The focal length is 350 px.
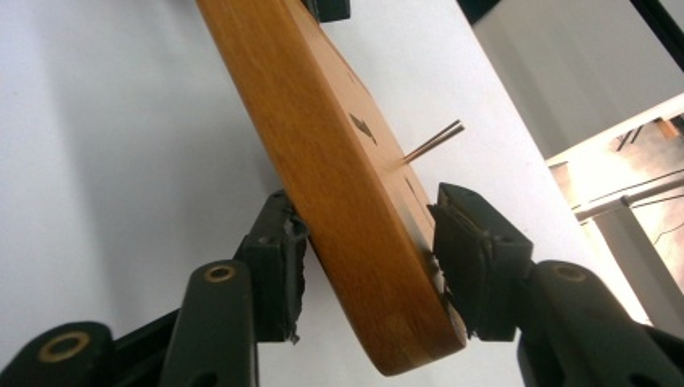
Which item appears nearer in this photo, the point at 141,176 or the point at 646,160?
the point at 141,176

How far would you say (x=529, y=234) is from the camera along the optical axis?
0.34 m

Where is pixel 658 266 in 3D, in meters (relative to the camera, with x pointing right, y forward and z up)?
(1.303, 1.429, -0.303)

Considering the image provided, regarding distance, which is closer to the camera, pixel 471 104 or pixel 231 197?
pixel 231 197

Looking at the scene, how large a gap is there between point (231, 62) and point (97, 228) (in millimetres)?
102

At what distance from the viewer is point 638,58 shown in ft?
4.50

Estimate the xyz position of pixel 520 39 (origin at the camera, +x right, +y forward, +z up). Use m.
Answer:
(0.861, 1.677, 0.740)

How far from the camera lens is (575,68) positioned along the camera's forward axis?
5.014 ft

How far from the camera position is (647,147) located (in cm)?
361.6

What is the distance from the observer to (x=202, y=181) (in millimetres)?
171

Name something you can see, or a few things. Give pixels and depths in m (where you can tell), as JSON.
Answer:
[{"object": "peg", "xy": [436, 141]}, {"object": "board", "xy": [323, 137], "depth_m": 0.079}]

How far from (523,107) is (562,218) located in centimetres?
154.0

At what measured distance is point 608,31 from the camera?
1421 millimetres

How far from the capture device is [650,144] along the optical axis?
3713 millimetres

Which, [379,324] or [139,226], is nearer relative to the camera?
[379,324]

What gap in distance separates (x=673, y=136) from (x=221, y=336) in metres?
5.22

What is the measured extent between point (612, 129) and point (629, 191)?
0.968 ft

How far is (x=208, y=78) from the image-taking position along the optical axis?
0.649ft
